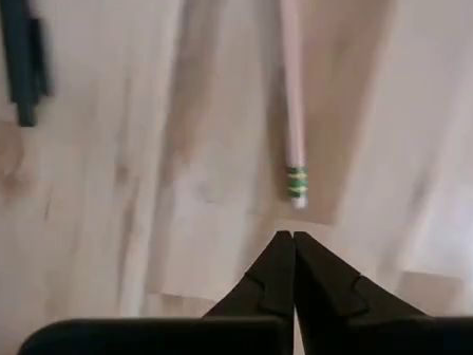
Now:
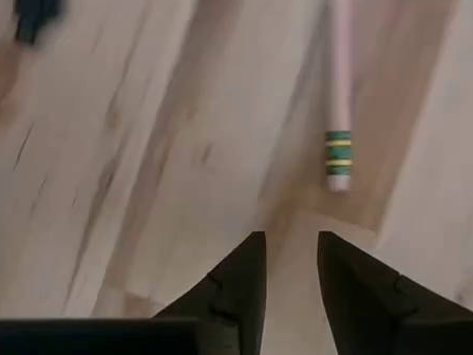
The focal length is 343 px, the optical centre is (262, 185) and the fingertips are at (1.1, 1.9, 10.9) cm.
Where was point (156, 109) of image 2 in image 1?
[157, 161]
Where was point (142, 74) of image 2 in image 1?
[138, 134]
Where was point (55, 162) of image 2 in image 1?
[81, 212]
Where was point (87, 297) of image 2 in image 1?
[133, 301]
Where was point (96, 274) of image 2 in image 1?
[136, 285]
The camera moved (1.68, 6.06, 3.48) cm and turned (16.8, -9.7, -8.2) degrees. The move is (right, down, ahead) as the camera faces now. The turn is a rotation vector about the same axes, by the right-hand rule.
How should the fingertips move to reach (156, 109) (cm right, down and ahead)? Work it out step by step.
Match in image 1: (157, 161)
Lens distortion: small
Without the rotation = (157, 161) rotated by (-16.8, 9.7, 8.2) degrees = (214, 251)
Parallax in y = 251 - 109 = 142 px
Pixels from centre = 251 - 185 = 66 px
Depth = (focal length * move down - pixels from centre * move ahead) / parallax = (343 * 6.06 - 66 * 3.48) / 142 = (2078.58 - 229.68) / 142 = 1848.9 / 142 = 13.0 cm
Right of the camera = (x - centre x) * depth / focal length = (156 - 262) * 13.0 / 343 = -4.0 cm
Down from the camera = (y - centre y) * depth / focal length = (109 - 185) * 13.0 / 343 = -2.9 cm
From the fingertips = (right, down, depth) - fingertips = (-4.0, -2.9, 13.0) - (1.1, 1.9, 10.9) = (-5.1, -4.8, 2.1) cm
Between the fingers? no
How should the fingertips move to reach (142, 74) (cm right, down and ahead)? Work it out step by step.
Match in image 1: (138, 134)
Lens distortion: small
Without the rotation = (138, 134) rotated by (-16.8, 9.7, 8.2) degrees = (202, 223)
Parallax in y = 223 - 74 = 149 px
Pixels from centre = 223 - 185 = 38 px
Depth = (focal length * move down - pixels from centre * move ahead) / parallax = (343 * 6.06 - 38 * 3.48) / 149 = (2078.58 - 132.24) / 149 = 1946.34 / 149 = 13.1 cm
Right of the camera = (x - centre x) * depth / focal length = (142 - 262) * 13.1 / 343 = -4.6 cm
Down from the camera = (y - centre y) * depth / focal length = (74 - 185) * 13.1 / 343 = -4.2 cm
From the fingertips = (right, down, depth) - fingertips = (-4.6, -4.2, 13.1) - (1.1, 1.9, 10.9) = (-5.7, -6.1, 2.2) cm
Between the fingers? no
